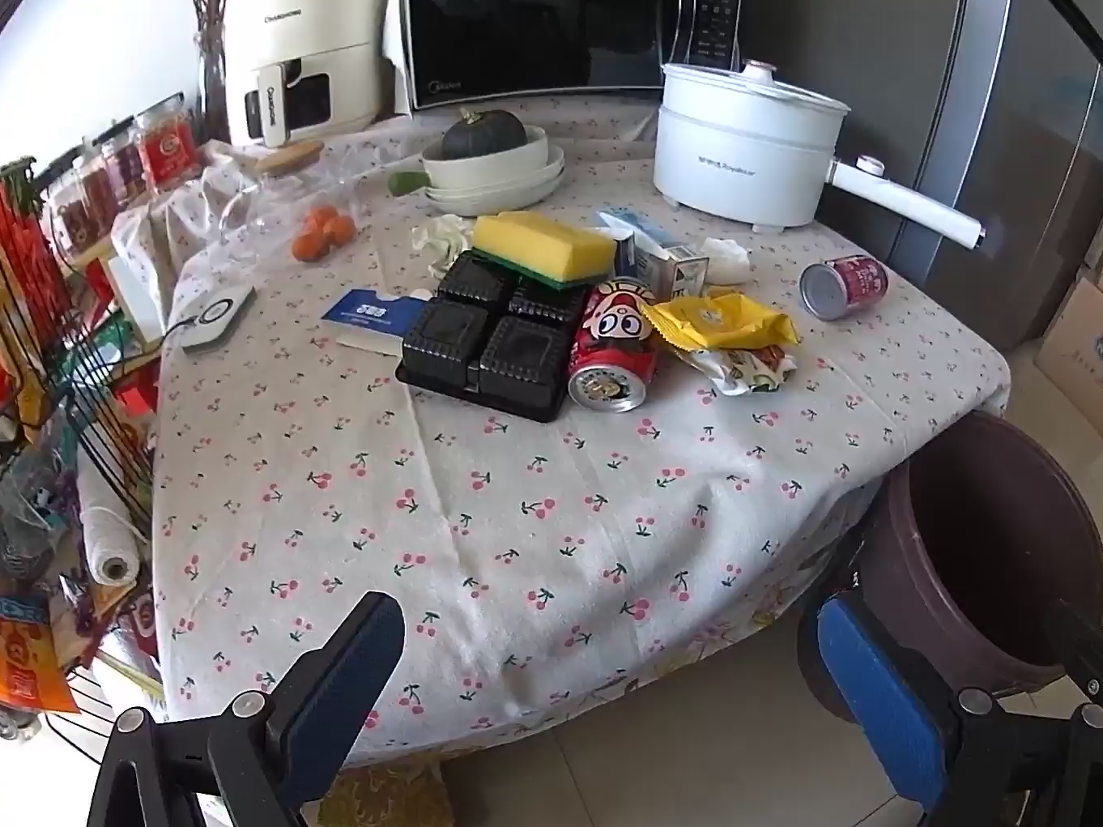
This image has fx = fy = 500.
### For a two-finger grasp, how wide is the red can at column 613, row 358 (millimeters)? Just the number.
53

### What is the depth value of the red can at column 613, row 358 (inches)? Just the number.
11.6

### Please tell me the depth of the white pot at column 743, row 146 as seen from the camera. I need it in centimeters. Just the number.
45.8

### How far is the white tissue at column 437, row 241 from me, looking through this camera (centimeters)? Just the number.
39.5

